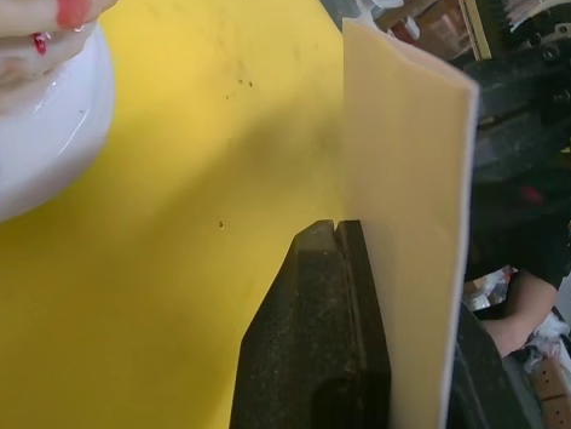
Prompt: Please report the distance between the lens and the point at x=306, y=295. Report lengths in inches. Number only.
Response: 2.6

Prompt: nearer the camera? the point at x=505, y=129 or the point at x=259, y=62
Response: point at x=505, y=129

Prompt: Estimate the camera's range to the point at x=81, y=120. Report lengths in inches. Number only.
Response: 4.9

Prompt: Say how far the point at x=505, y=129 is from the point at x=259, y=62. Report lengths in inches. Number only.
Response: 6.1

Prompt: What's the distance from my viewpoint to the point at x=35, y=103 (inches)? Number only.
Response: 4.5

Prompt: I want to know how far the point at x=35, y=103 is from the point at x=322, y=295. Report lengths in inches. Number only.
Response: 3.5

